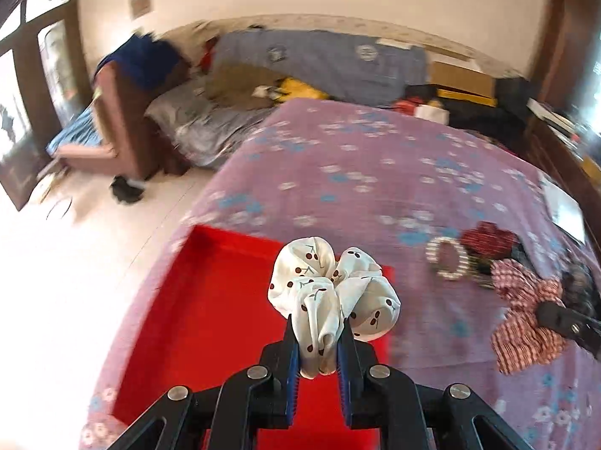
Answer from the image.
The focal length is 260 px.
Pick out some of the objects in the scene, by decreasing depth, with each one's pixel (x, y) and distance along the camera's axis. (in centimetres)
1. black shoe: [126, 193]; 136.0 cm
2. brown armchair: [131, 148]; 124.9 cm
3. cardboard box: [449, 76]; 93.7 cm
4. pearl scrunchie: [432, 248]; 34.1 cm
5. dark red scrunchie: [491, 242]; 29.5 cm

